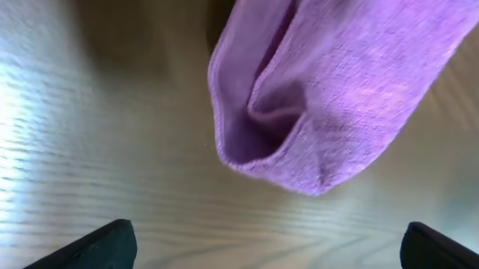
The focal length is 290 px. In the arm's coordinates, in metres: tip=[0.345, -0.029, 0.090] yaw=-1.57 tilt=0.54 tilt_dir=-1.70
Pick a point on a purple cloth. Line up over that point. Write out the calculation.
Purple cloth: pixel (326, 66)
Where the gripper would land: (175, 113)
Offset right in the image: about 0.081 m
Offset up in the image: about 0.027 m
Image right, in the arm's axes = (cos(yaw), sin(yaw)) = (cos(-1.57), sin(-1.57)) = (0.001, -1.000)
Image up, in the arm's axes = (-sin(yaw), cos(yaw)) = (1.000, 0.001)
Move = offset right * image right + offset up * image up = 0.081 * (0.001, -1.000) + 0.027 * (1.000, 0.001) = (0.027, -0.081) m
Target = tip + move = (0.345, -0.029) + (0.027, -0.081) = (0.372, -0.110) m
Length of the move = sqrt(0.027^2 + (-0.081)^2) = 0.085 m
Already lined up (within 0.02 m)? 0.085 >= 0.02, so no
